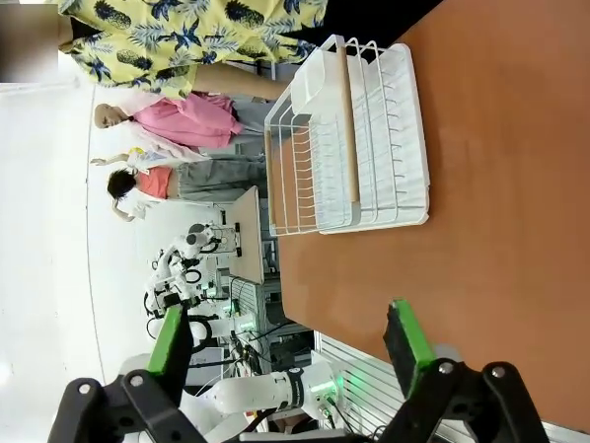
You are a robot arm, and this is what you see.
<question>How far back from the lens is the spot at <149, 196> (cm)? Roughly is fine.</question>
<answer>291 centimeters</answer>
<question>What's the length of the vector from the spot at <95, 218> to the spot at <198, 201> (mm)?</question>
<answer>2557 millimeters</answer>
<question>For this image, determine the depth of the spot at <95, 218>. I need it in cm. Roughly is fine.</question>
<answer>460 centimeters</answer>
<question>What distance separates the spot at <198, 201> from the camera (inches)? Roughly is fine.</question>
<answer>120 inches</answer>
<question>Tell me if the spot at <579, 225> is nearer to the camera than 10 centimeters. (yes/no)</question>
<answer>no</answer>
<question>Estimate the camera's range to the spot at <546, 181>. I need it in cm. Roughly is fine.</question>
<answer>33 centimeters</answer>
